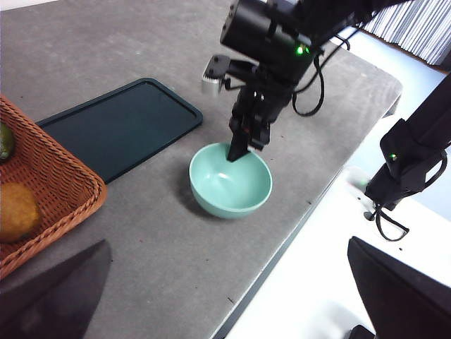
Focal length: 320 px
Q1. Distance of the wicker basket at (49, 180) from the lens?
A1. Around 17 inches

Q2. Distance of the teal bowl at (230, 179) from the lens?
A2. Around 20 inches

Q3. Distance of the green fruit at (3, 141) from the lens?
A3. Around 17 inches

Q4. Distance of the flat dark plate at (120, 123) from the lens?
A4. Around 22 inches

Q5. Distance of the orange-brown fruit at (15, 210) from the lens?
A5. Around 14 inches

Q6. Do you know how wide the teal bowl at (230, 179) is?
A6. Around 5 inches

